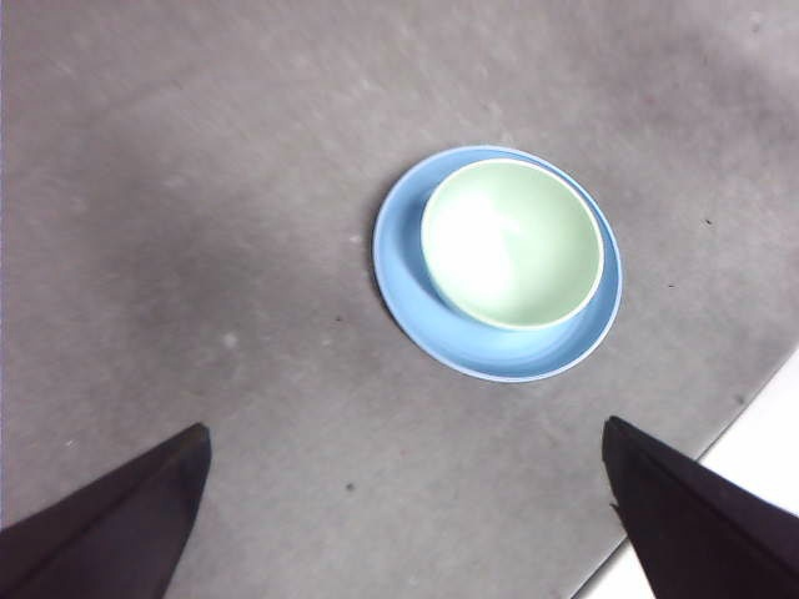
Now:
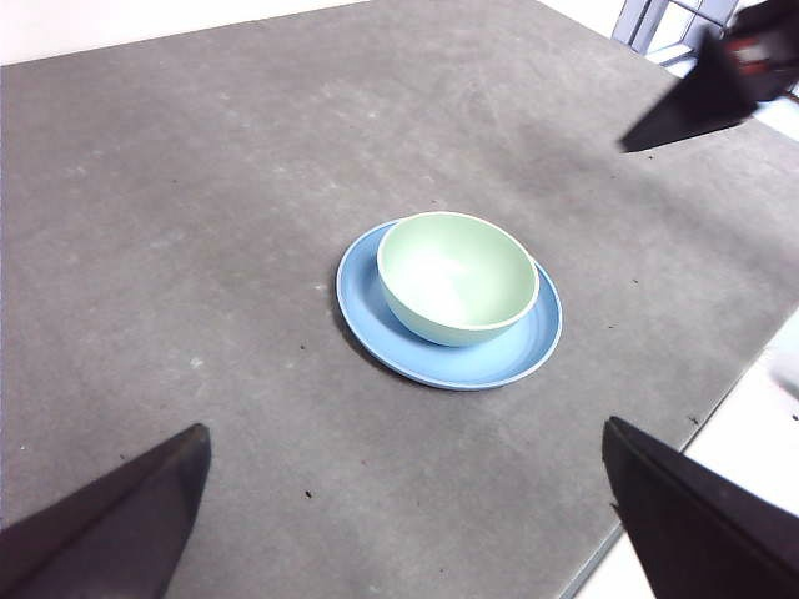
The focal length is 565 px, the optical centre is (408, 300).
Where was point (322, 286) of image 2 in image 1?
[358, 238]
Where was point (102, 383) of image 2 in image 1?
[136, 367]
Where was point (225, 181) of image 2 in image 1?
[239, 83]
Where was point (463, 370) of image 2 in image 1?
[510, 347]
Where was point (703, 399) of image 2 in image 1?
[754, 374]
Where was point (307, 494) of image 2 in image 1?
[349, 487]
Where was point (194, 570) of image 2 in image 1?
[248, 566]
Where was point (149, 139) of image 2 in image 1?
[142, 16]
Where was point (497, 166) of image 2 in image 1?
[566, 48]
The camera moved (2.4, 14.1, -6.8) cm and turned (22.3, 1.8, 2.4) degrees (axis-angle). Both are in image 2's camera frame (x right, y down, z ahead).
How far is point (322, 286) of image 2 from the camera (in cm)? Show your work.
Same point in image 1: (358, 238)
Lens distortion: small
With the camera's turn undone = (358, 238) rotated by (-22.3, -1.8, -2.4) degrees = (340, 465)
Shift in y = 465 − 286 = 179 px
Pixels from centre = 465 − 300 = 165 px
Depth = (focal length × move down − pixels from centre × move ahead) / shift = (565 × 14.1 − 165 × (-6.8)) / 179 = (7966.5 − (-1122)) / 179 = 9088.5 / 179 = 50.8 cm
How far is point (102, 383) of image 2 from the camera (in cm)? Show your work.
Same point in image 1: (136, 367)
Lens distortion: small
With the camera's turn undone = (136, 367) rotated by (-22.3, -1.8, -2.4) degrees = (81, 632)
Shift in y = 632 − 383 = 249 px
Pixels from centre = 632 − 300 = 332 px
Depth = (focal length × move down − pixels from centre × move ahead) / shift = (565 × 14.1 − 332 × (-6.8)) / 249 = (7966.5 − (-2257.6)) / 249 = 10224.1 / 249 = 41.1 cm
